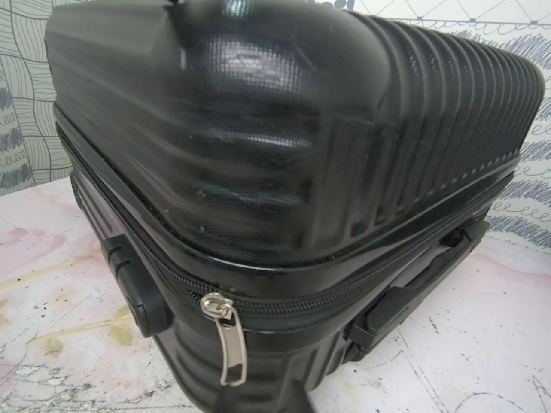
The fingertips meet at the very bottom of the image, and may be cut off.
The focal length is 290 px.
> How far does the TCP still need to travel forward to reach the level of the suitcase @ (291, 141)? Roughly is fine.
3 cm.
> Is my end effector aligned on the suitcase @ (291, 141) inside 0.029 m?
No.
